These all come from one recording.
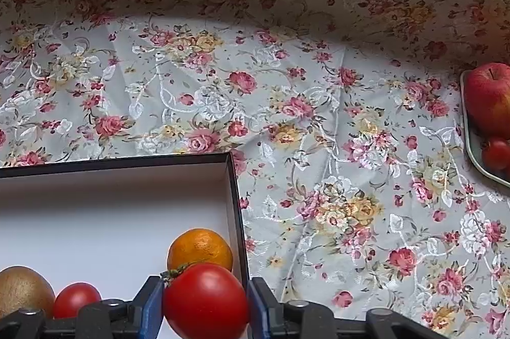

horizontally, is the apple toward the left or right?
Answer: Right.
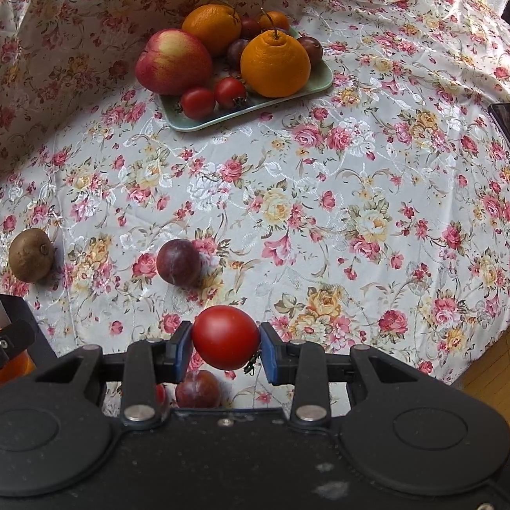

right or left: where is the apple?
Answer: Left.
